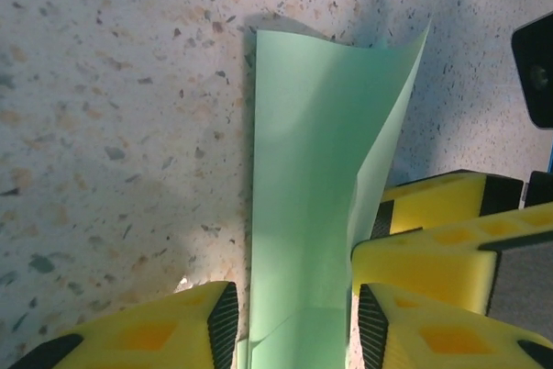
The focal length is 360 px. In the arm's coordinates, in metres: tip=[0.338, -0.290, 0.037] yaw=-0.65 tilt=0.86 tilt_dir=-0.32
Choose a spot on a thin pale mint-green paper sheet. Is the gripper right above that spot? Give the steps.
Thin pale mint-green paper sheet: pixel (331, 101)
Where the gripper would land: (236, 265)
Error right in the image ~ 0.044 m
Error up in the image ~ 0.049 m
Image right, in the arm's axes = (cos(yaw), sin(yaw)) = (cos(-0.65), sin(-0.65)) = (0.796, -0.605)
Image up, in the arm's axes = (-sin(yaw), cos(yaw)) = (0.605, 0.796)
Move = error right * image right + error up * image up = 0.044 * (0.796, -0.605) + 0.049 * (0.605, 0.796) = (0.065, 0.012) m
Goal = tip + move = (0.338, -0.290) + (0.065, 0.012) = (0.403, -0.278) m
Length of the move = sqrt(0.065**2 + 0.012**2) = 0.066 m
Lined up (within 0.02 m)? 0.066 >= 0.02, so no
